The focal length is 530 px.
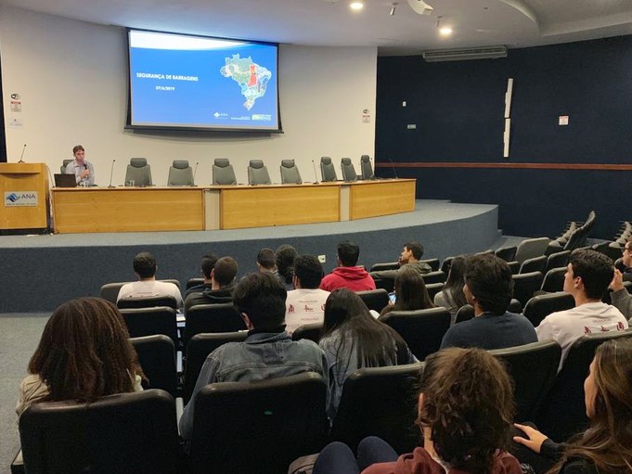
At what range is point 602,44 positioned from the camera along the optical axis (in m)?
9.52

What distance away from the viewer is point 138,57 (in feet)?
28.9

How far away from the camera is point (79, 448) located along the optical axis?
1569 mm

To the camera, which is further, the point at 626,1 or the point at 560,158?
the point at 560,158

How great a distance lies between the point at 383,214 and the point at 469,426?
7549 mm

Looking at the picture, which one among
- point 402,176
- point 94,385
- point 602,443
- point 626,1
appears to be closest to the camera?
point 602,443

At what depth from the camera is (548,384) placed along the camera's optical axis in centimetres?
210

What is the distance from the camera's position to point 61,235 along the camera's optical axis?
6161mm

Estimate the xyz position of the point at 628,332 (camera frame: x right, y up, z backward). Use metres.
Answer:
(1.25, -0.38, -2.15)

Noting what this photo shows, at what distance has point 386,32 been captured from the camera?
9236mm

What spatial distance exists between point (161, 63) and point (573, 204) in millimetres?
7862

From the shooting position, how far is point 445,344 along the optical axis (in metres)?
2.25

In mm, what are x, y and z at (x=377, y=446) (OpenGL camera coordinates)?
(175, -599, -1529)

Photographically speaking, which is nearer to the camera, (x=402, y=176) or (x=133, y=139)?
(x=133, y=139)

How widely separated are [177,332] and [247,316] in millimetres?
1370

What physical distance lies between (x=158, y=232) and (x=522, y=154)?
7.37 meters

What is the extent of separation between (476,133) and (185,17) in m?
6.14

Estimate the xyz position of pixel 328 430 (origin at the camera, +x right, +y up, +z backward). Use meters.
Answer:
(0.04, -0.68, -1.88)

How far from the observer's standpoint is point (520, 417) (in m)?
2.10

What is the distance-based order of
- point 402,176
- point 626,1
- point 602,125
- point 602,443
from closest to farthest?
point 602,443
point 626,1
point 602,125
point 402,176

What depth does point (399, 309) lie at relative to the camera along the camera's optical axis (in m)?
3.00

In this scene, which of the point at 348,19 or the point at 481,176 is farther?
the point at 481,176

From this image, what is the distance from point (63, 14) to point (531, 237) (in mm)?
9094
